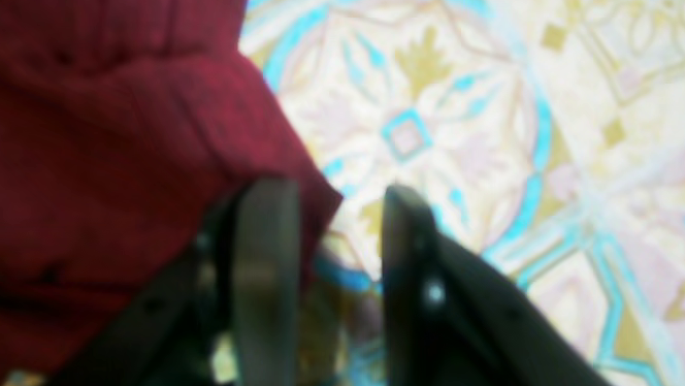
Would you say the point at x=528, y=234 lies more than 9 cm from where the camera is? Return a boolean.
True
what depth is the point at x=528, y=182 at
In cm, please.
16.7 cm or so.
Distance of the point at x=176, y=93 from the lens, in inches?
The camera is 5.3 in from the point at x=176, y=93.
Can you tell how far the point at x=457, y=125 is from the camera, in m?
Looks like 0.164 m.
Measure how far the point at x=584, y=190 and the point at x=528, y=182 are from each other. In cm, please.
approx 1.8 cm
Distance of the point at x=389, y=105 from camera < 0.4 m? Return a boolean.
True
